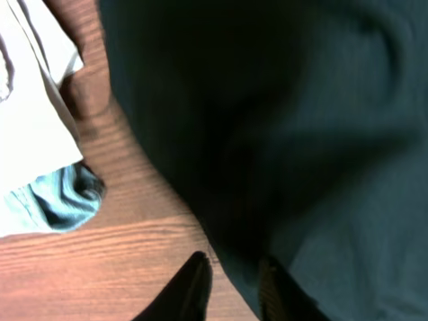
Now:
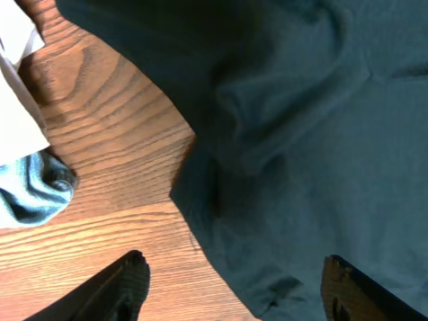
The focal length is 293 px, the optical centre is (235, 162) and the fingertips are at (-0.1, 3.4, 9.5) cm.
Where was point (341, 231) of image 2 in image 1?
[361, 263]
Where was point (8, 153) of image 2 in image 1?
[46, 164]
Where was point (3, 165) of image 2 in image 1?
[41, 176]
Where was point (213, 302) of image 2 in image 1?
[228, 315]
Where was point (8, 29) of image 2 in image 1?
[53, 51]
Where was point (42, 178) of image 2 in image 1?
[74, 187]
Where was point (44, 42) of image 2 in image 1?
[83, 63]
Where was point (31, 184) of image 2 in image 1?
[63, 193]
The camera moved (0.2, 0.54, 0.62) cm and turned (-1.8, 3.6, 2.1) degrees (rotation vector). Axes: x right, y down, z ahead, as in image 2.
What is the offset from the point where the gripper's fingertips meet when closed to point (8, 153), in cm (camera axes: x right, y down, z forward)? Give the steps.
Match in image 1: (46, 164)
Lens distortion: small
Without the rotation = (46, 164) rotated by (1.8, -3.6, -2.1) degrees = (19, 162)
Parallax in x = 19 - 8 = 11 px
Pixels from centre = 19 - 235 = -216 px
Depth = (focal length * move right - pixels from centre * move ahead) / parallax = (293 * 0.2 - (-216) * 0.62) / 11 = (58.6 - (-133.92)) / 11 = 192.52 / 11 = 17.5 cm
Right of the camera: about -13.7 cm
Down from the camera: about -0.6 cm
From the fingertips = (right, down, depth) - fingertips = (-13.7, -0.6, 17.5) - (-0.1, 3.4, 9.5) = (-13.6, -4.0, 8.0) cm
If I closed now, would that point be between the fingertips? no
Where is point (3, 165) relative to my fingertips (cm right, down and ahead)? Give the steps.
Match in image 1: (41, 176)
Lens distortion: small, but the shift is too small to rely on once the turn is undone
Estimated depth: about 18.1 cm
Right of the camera: about -14.5 cm
Down from the camera: about 0.2 cm
From the fingertips = (right, down, depth) - fingertips = (-14.5, 0.2, 18.1) - (-0.1, 3.4, 9.5) = (-14.4, -3.2, 8.6) cm
If I closed now, would that point be between the fingertips? no
